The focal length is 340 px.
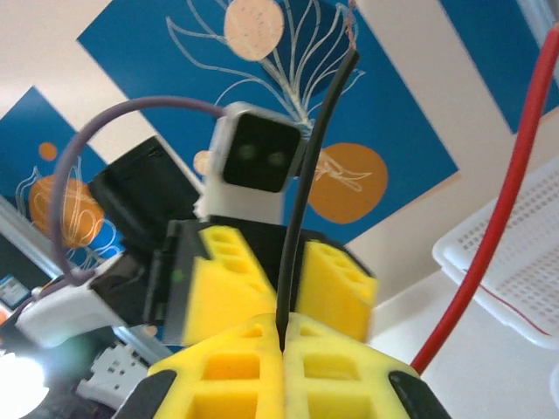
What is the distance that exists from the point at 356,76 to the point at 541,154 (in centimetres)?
38.0

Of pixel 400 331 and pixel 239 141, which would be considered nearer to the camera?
pixel 239 141

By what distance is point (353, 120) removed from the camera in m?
0.628

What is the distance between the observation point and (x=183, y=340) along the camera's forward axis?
0.126 meters

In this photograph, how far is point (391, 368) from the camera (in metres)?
0.064

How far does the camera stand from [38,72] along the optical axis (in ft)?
2.030

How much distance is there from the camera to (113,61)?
60.8 centimetres

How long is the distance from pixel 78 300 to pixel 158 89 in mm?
439

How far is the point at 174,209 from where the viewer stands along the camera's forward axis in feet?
0.804

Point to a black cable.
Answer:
(301,192)

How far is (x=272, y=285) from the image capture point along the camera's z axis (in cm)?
19.8

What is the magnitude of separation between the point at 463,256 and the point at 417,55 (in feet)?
1.141

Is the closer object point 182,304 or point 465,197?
point 182,304

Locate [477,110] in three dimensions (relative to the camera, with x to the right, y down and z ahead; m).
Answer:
(0.360, -0.179, 0.614)

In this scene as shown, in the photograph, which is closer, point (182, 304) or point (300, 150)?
point (182, 304)

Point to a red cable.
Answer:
(499,236)

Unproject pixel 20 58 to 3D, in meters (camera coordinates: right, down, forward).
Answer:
(-0.463, -0.271, 0.612)

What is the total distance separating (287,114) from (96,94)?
13.99 inches

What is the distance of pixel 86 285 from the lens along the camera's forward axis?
29.7 cm
